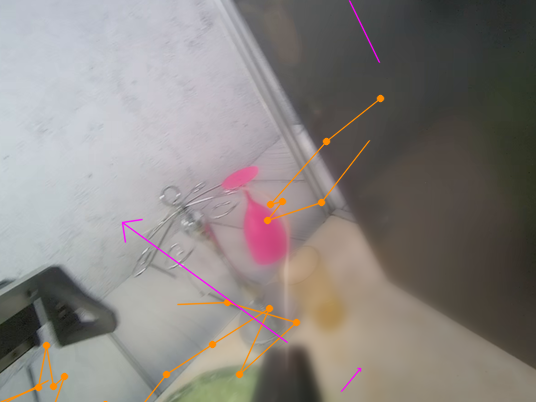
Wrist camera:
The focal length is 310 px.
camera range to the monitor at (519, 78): 0.117 meters
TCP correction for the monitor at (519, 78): Right by 0.083 meters; up by 0.066 meters
